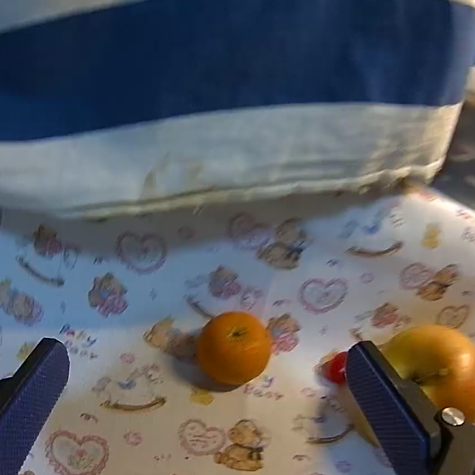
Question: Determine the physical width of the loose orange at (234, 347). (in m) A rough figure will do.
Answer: About 0.05 m.

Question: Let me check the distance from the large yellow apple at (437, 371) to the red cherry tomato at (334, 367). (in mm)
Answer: About 92 mm.

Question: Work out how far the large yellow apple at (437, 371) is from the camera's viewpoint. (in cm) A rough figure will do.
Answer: About 15 cm.

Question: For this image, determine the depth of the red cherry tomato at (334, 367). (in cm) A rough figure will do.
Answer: About 23 cm.

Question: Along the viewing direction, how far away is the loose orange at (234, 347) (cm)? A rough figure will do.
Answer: About 21 cm.

